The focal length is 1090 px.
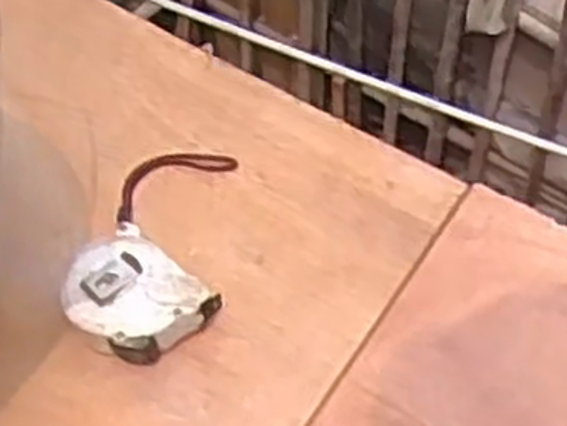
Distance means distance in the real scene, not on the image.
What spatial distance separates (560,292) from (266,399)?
184 mm

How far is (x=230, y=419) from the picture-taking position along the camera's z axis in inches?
24.18

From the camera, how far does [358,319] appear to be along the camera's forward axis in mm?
640

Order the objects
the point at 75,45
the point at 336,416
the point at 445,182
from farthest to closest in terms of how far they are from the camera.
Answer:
the point at 75,45 → the point at 445,182 → the point at 336,416

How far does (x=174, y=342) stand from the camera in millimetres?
619

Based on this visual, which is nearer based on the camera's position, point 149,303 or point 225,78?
point 149,303

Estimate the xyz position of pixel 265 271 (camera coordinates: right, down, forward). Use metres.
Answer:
(-0.011, 0.035, 0.653)

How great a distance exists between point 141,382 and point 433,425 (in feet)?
0.543

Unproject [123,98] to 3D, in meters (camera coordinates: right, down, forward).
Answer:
(-0.104, -0.075, 0.720)

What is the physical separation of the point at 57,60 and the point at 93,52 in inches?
0.96

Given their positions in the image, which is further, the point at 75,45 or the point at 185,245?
the point at 75,45

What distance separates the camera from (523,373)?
2.027 feet

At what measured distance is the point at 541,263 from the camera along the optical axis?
2.119ft

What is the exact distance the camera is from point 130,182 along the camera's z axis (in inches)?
27.14

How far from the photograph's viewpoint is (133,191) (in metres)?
0.680

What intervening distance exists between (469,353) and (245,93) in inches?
9.01

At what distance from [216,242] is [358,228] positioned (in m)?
0.087

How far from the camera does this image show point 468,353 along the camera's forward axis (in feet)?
2.053

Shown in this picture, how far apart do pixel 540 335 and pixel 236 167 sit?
0.710ft

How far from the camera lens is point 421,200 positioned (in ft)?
2.196

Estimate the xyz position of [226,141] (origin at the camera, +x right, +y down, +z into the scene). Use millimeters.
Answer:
(-36, -46, 703)

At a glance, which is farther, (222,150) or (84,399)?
(222,150)

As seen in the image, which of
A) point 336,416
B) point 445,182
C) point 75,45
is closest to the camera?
point 336,416
